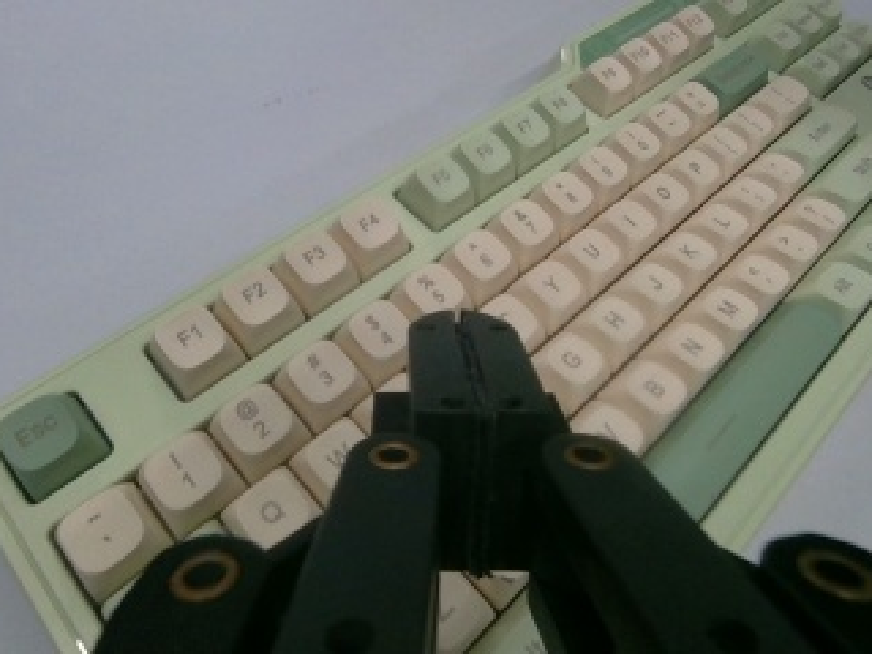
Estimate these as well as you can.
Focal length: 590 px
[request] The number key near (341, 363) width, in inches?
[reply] Around 0.7 in
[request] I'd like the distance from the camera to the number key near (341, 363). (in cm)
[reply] Around 14.5 cm
